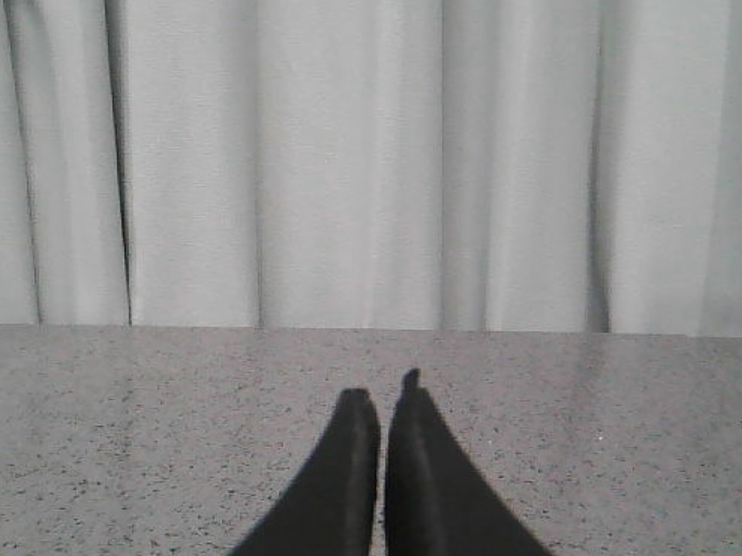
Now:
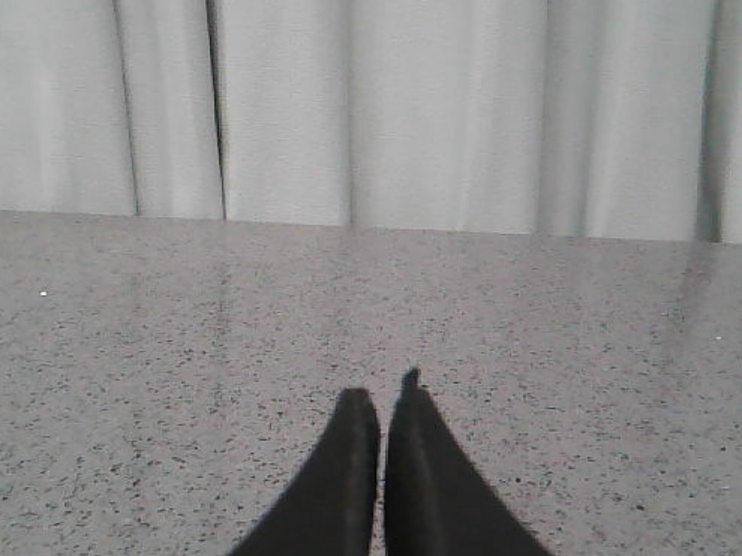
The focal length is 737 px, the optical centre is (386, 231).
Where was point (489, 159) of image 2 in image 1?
[393, 260]
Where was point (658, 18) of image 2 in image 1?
[542, 130]
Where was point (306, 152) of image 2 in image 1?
[214, 255]
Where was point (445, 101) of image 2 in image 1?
[350, 204]
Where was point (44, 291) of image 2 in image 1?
out of view
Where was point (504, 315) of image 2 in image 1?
hidden
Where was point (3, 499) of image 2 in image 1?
out of view
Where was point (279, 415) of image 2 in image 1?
[175, 547]
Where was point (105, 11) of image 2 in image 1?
[9, 121]
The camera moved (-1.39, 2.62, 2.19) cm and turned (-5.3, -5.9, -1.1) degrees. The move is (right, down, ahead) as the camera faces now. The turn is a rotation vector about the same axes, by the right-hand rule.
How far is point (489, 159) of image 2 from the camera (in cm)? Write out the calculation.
Match in image 1: (393, 260)
Lens distortion: small
Corrected for the turn = (393, 260) rotated by (5.3, 5.9, 1.1) degrees = (469, 193)
Shift in y = 193 - 159 = 34 px
Pixels from centre = 193 - 231 = -38 px
Depth = (focal length * move down - pixels from centre * move ahead) / shift = (737 * 2.62 - (-38) * 2.19) / 34 = (1930.94 - (-83.22)) / 34 = 2014.16 / 34 = 59.2 cm
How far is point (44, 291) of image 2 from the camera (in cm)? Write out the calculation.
Match in image 1: out of view, so can't triangulate
Depth ~ 47.5 cm
